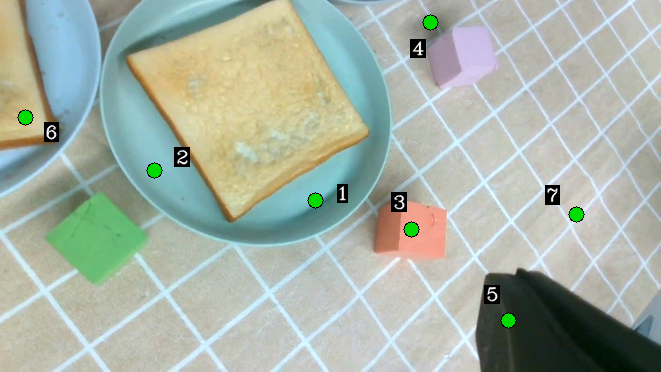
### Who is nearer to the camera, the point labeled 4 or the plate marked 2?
The plate marked 2.

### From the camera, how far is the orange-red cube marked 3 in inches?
12.2 inches.

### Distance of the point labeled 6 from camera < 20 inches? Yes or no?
Yes.

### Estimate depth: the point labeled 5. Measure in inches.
3.7 inches.

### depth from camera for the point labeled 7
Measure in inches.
16.1 inches.

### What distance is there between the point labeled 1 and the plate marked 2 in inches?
4.2 inches.

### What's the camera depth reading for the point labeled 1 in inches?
12.7 inches.

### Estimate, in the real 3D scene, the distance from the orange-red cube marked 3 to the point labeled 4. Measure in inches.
7.4 inches.

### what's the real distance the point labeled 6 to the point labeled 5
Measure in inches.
10.4 inches.

